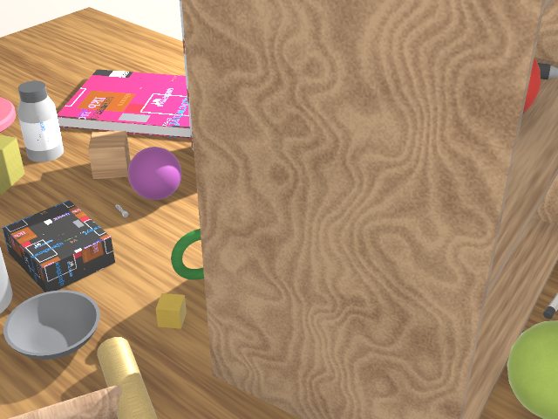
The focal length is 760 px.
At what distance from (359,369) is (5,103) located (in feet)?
2.18

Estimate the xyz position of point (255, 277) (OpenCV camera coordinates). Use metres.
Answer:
(-0.016, 0.047, 0.525)

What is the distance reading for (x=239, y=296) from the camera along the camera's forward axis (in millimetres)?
546

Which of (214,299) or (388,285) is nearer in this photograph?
(388,285)

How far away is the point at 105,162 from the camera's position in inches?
33.29

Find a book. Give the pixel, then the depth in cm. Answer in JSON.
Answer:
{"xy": [130, 104], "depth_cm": 97.4}

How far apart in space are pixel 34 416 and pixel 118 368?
0.07m

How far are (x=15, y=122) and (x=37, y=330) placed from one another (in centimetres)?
40.0

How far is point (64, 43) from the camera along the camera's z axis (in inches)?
46.27

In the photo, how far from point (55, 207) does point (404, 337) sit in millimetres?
418

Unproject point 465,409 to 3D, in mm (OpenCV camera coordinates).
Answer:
(142, 152, 578)

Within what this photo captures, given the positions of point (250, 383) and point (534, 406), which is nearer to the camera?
point (534, 406)

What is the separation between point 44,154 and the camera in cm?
88.4

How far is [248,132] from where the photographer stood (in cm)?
46.1

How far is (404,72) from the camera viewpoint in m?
0.38

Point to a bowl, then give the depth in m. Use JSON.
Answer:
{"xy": [51, 324], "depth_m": 0.661}

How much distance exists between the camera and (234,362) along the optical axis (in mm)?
590

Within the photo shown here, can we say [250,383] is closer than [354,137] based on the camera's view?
No

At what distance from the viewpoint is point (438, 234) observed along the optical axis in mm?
423
